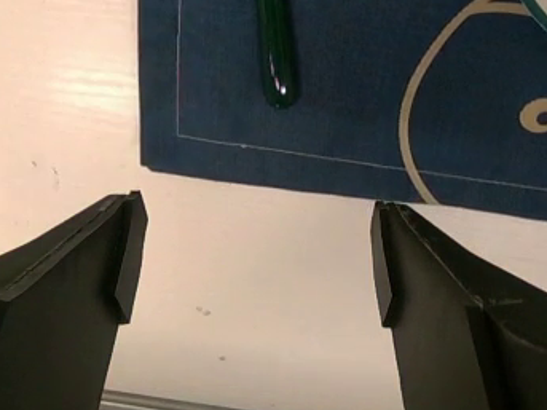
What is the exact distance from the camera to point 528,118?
30.0 cm

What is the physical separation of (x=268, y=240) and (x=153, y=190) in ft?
0.227

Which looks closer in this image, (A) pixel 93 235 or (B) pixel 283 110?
(A) pixel 93 235

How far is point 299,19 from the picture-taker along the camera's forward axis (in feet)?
0.929

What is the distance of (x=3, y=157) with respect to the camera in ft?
1.118

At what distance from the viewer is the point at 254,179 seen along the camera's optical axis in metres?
0.331

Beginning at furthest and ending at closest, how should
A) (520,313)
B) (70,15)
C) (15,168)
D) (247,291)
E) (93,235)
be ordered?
(247,291), (15,168), (70,15), (93,235), (520,313)

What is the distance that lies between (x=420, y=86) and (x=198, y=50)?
108mm

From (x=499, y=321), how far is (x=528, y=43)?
237mm

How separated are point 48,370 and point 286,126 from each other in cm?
22.4

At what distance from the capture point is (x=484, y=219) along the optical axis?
1.098ft

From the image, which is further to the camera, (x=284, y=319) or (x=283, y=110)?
(x=284, y=319)

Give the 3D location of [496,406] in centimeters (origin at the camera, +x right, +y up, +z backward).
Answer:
(2.5, -2.3, -7.3)

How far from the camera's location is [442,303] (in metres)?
0.096

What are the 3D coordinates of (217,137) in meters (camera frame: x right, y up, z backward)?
(-0.029, 0.035, -0.320)

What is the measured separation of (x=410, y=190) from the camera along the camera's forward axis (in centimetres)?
32.7

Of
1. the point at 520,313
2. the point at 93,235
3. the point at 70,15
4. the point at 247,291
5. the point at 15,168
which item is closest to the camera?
the point at 520,313

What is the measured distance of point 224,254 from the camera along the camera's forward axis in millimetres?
364

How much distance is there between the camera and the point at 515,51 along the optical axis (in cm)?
28.3

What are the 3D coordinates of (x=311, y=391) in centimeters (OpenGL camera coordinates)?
(2.5, -12.0, -42.0)

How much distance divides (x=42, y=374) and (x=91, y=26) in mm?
230

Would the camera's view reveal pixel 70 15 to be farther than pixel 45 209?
No

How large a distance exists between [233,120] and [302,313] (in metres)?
0.133
